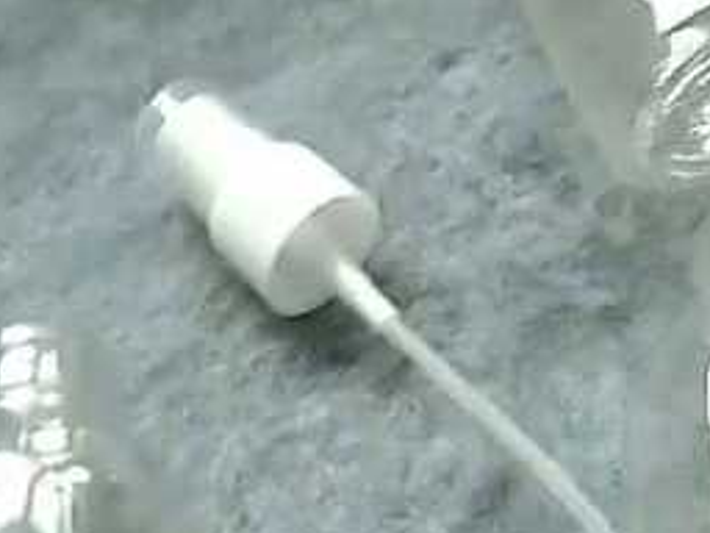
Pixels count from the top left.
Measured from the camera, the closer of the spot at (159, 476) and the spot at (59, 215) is the spot at (159, 476).
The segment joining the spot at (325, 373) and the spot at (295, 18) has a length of 7.9 cm.
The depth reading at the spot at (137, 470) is 20.3 cm.
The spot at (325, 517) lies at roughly 19.1 cm from the camera.
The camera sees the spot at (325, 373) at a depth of 20.5 cm.
